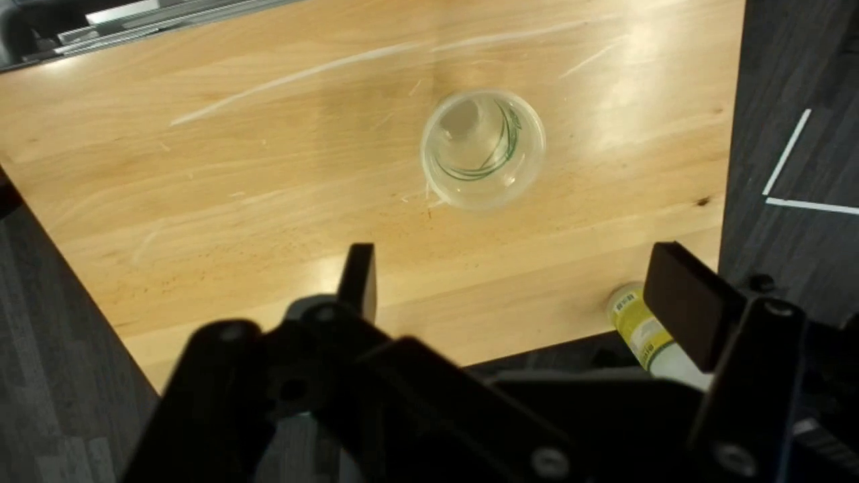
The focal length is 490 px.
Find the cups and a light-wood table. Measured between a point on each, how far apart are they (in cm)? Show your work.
Cups: pixel (483, 151), depth ≈ 50.0 cm
Light-wood table: pixel (268, 168), depth ≈ 48.9 cm
Gap in the image plane ≈ 21.5 cm
Depth gap = 50.0 − 48.9 = 1.1 cm
Total distance = √(gap in the image plane² + depth gap²) = √(21.5² + 1.1²) = 21.5 cm
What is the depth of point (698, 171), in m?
0.54
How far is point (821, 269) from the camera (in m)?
1.77
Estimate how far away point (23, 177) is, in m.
0.47
